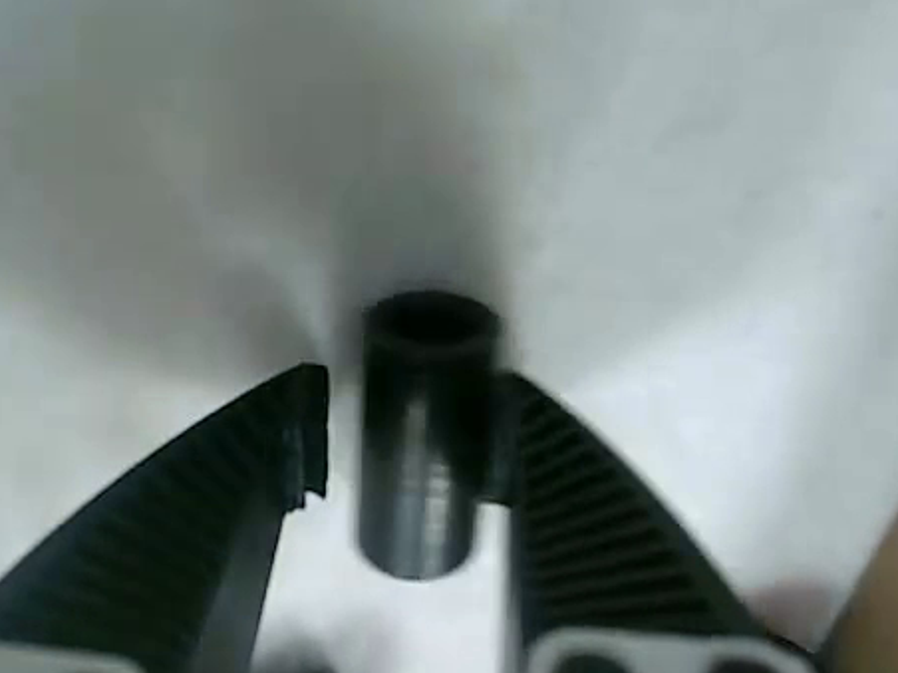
The width across the upright sleeve works out to 1.7 centimetres.
The object referred to as the upright sleeve is roughly 3.9 centimetres long.
The upright sleeve lies at roughly 11.4 centimetres from the camera.
